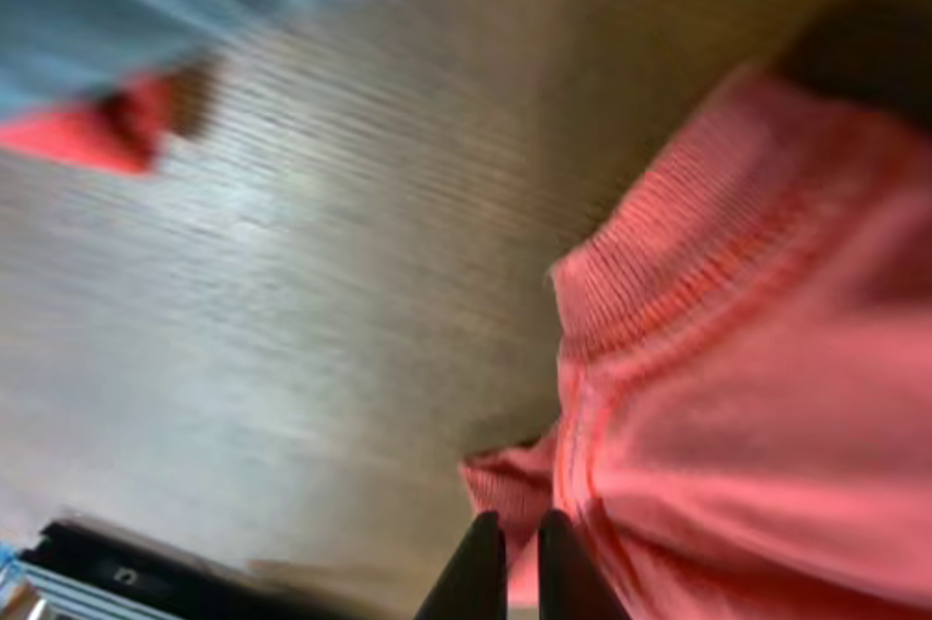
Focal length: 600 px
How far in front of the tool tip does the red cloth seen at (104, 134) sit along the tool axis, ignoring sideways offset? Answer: About 41 mm.
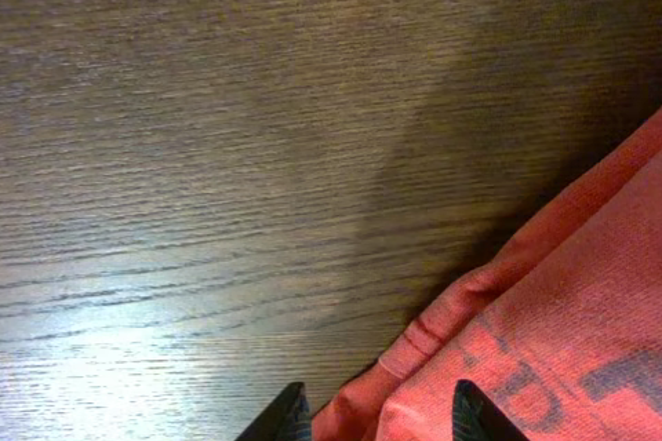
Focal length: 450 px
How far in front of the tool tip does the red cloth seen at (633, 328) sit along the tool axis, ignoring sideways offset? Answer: About 20 mm.
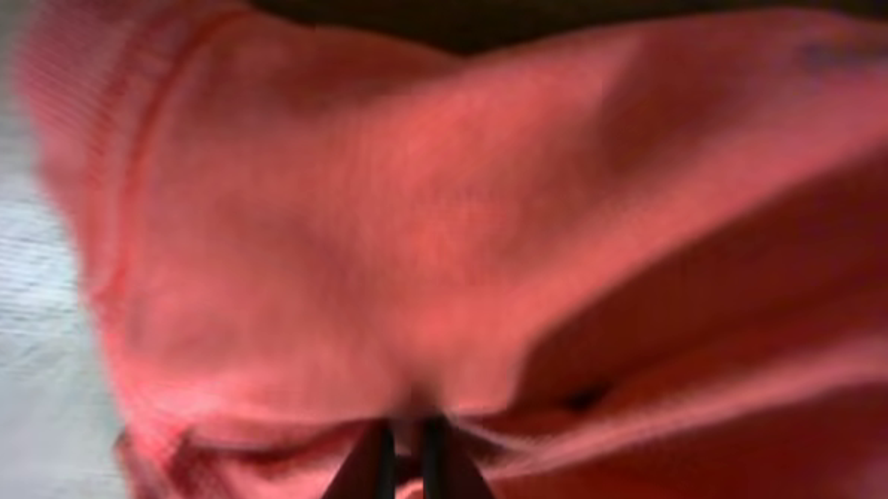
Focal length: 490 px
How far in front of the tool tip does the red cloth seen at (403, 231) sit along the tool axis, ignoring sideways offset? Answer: About 18 mm.
